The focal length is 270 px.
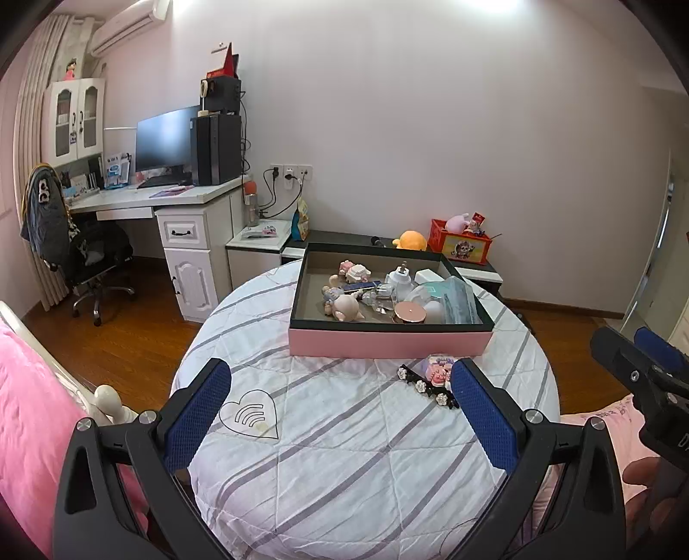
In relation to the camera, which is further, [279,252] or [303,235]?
[303,235]

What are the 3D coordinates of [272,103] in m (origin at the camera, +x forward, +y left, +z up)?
(1.219, 0.370, 1.023)

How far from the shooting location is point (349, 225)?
5.127 ft

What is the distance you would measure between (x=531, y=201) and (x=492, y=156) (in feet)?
1.401

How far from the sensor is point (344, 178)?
1.427 metres

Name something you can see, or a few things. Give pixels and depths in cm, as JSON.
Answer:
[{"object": "desk", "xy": [172, 198], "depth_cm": 99.7}, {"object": "table", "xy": [366, 452], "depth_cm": 22.5}, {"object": "round pink tin", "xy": [409, 310], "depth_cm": 34.5}, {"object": "pink box", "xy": [387, 342], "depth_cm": 32.7}, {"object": "small block toy", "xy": [355, 271], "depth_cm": 47.6}]

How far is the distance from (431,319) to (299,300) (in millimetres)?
195

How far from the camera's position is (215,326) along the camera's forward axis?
363 mm

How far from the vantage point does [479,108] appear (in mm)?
1122

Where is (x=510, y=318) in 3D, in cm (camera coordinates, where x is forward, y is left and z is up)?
(43.2, -33.2, -6.6)

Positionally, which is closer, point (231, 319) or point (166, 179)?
point (231, 319)

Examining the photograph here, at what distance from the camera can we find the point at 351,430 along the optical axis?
246mm

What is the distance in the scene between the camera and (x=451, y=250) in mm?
1358

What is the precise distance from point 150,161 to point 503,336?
192.3cm

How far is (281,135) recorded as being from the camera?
4.333 feet

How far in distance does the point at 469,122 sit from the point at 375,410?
156.9cm

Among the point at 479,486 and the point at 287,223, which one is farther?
the point at 287,223

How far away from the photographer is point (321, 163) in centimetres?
139.4
